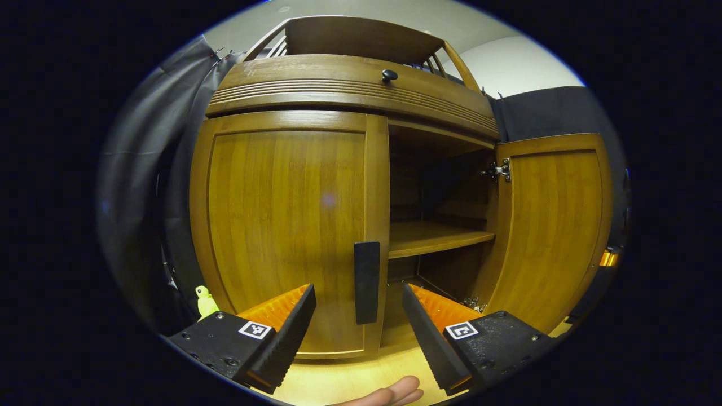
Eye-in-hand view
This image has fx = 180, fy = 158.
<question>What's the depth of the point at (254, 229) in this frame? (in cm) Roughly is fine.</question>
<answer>Maybe 18 cm.</answer>
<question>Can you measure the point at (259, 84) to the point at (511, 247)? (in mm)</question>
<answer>About 546 mm apart.</answer>
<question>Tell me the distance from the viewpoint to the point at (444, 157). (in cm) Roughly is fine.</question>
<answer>Depth: 45 cm.</answer>
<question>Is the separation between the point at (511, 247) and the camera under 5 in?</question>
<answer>no</answer>
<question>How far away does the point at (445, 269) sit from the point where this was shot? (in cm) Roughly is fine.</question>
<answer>49 cm from the camera.</answer>
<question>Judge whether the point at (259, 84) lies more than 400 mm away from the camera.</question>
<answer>no</answer>
